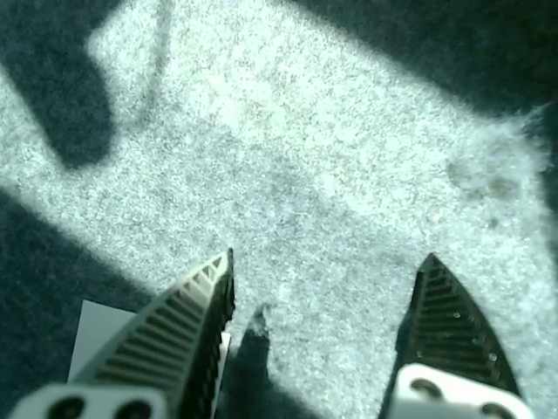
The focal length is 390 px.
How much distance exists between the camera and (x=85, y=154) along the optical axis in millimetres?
176

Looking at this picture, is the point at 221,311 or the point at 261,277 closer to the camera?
the point at 221,311

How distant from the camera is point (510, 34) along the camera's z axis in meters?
0.152

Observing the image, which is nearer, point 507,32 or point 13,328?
point 507,32

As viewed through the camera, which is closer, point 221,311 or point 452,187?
point 221,311

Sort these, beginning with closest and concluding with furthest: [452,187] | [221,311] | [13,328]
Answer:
[221,311] < [452,187] < [13,328]

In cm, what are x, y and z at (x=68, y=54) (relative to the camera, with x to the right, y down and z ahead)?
(-9.5, -7.0, 17.9)

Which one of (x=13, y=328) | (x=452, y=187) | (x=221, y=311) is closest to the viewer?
(x=221, y=311)

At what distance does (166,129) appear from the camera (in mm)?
170

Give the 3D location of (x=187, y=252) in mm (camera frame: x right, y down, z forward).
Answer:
(-37, 18, 166)

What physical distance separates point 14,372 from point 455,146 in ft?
0.695

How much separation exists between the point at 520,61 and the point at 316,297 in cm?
12.0

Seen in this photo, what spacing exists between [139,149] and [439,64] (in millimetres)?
129

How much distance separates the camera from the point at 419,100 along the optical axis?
15.5 centimetres

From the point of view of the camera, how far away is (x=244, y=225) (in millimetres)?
162

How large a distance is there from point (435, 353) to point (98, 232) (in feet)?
0.472

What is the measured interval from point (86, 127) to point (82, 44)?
38mm

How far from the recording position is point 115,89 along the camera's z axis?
0.175 m

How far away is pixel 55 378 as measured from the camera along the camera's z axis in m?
0.173

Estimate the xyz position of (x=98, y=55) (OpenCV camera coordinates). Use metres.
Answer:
(-0.080, -0.069, 0.177)

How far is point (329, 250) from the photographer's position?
0.156 m

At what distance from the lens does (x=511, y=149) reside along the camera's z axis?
0.149 meters

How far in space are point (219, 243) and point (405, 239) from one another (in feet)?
0.245
